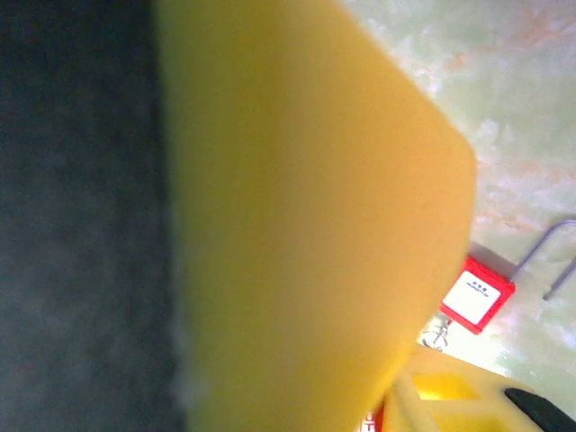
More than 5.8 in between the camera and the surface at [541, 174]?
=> Yes
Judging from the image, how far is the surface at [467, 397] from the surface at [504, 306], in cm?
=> About 24 cm
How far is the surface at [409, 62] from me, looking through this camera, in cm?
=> About 28 cm
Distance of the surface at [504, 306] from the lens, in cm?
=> About 26 cm
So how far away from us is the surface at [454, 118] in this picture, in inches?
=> About 10 in
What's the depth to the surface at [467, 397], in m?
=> About 0.07 m
